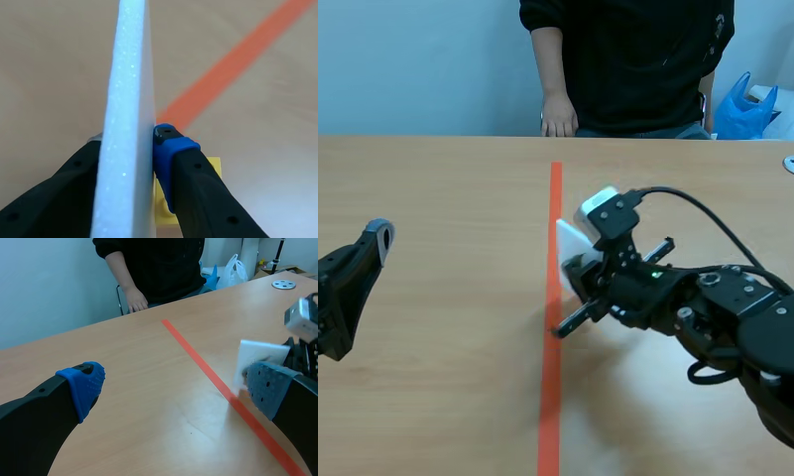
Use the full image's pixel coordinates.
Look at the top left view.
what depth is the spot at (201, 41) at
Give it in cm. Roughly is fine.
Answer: About 23 cm
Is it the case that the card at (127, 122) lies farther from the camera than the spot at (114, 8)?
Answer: No
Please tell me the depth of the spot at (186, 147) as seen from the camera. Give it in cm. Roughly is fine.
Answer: About 10 cm
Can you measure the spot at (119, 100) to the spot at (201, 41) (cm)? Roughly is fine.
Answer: About 18 cm
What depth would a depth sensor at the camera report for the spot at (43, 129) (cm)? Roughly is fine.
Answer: About 19 cm
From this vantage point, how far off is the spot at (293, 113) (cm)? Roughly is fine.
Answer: About 20 cm
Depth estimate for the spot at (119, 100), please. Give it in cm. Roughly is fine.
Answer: About 7 cm
